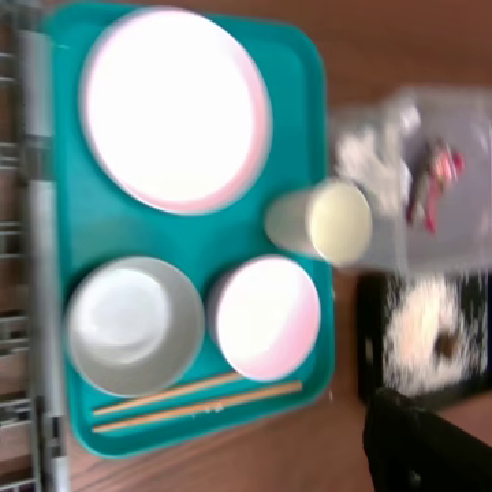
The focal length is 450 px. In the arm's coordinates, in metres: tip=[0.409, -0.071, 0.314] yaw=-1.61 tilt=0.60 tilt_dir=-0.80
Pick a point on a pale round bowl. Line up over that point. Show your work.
Pale round bowl: at (134, 315)
Going straight down, the gripper lands at: (39, 285)
Error right in the image ≈ 0.097 m
Error up in the image ≈ -0.041 m
Image right, in the arm's axes = (cos(yaw), sin(yaw)) = (cos(-1.61), sin(-1.61)) = (-0.039, -0.999)
Image up, in the arm's axes = (-sin(yaw), cos(yaw)) = (0.999, -0.039)
Move = error right × image right + error up × image up = 0.097 × (-0.039, -0.999) + (-0.041) × (0.999, -0.039) = (-0.045, -0.095) m
New position = tip + move = (0.409, -0.071) + (-0.045, -0.095) = (0.364, -0.166) m
Distance to move = √((-0.045)² + (-0.095)²) = 0.105 m
Lined up before the move (within 0.02 m)? 0.105 ≥ 0.02, so no
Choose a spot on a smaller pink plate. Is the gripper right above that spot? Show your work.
Smaller pink plate: at (265, 308)
Going straight down, the gripper lands at: (39, 285)
Error right in the image ≈ 0.237 m
Error up in the image ≈ -0.042 m
Image right, in the arm's axes = (cos(yaw), sin(yaw)) = (cos(-1.61), sin(-1.61)) = (-0.039, -0.999)
Image up, in the arm's axes = (-sin(yaw), cos(yaw)) = (0.999, -0.039)
Move = error right × image right + error up × image up = 0.237 × (-0.039, -0.999) + (-0.042) × (0.999, -0.039) = (-0.051, -0.235) m
New position = tip + move = (0.409, -0.071) + (-0.051, -0.235) = (0.358, -0.306) m
Distance to move = √((-0.051)² + (-0.235)²) = 0.240 m
Lined up (within 0.02 m)? 0.240 ≥ 0.02, so no
